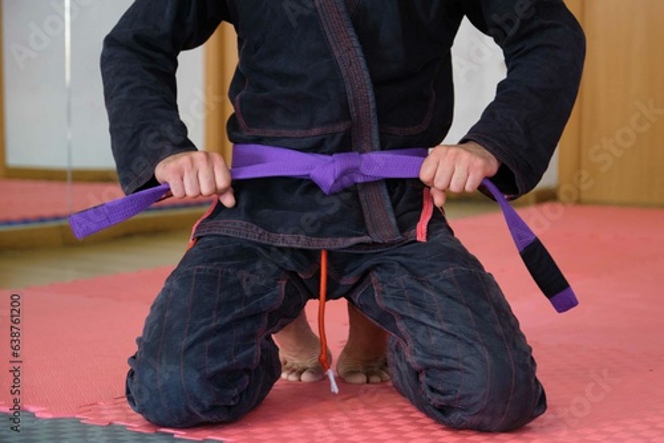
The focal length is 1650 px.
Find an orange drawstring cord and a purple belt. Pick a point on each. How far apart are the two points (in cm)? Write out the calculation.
Orange drawstring cord: pixel (323, 322), depth ≈ 213.6 cm
Purple belt: pixel (336, 181), depth ≈ 210.1 cm
Difference across the image ≈ 18.4 cm
Depth difference = 213.6 − 210.1 = 3.5 cm
Distance = √(difference across the image² + depth difference²) = √(18.4² + 3.5²) = 18.7 cm
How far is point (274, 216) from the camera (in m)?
2.122
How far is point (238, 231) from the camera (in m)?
2.114
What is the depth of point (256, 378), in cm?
203.6
